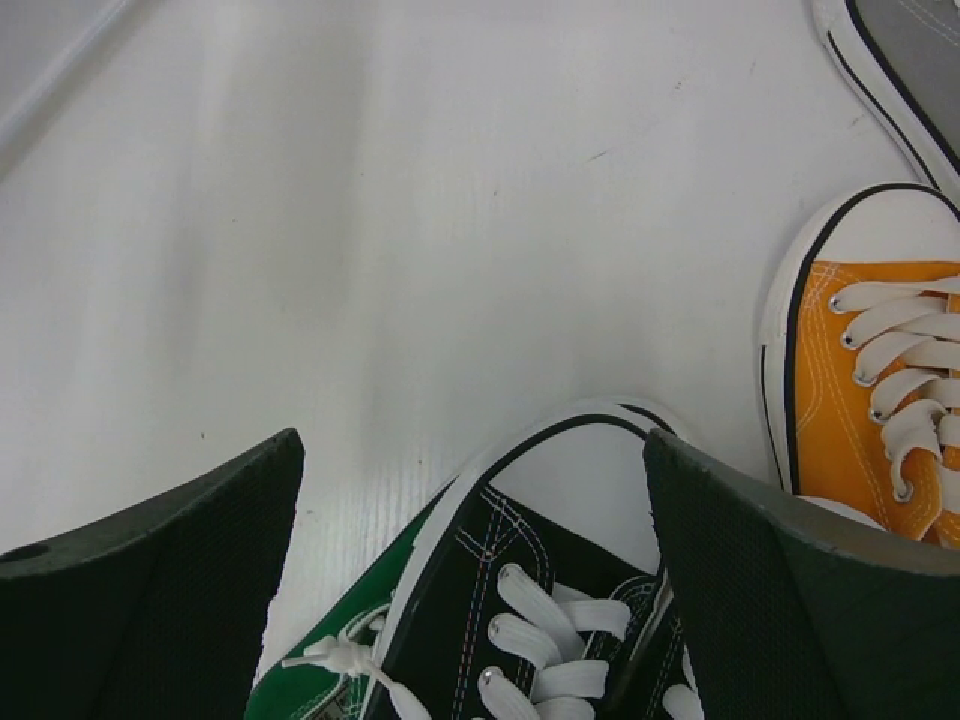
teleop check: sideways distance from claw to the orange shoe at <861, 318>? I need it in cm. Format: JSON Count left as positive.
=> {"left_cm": -16.5}
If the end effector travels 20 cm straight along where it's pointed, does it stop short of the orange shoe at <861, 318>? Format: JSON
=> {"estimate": false}
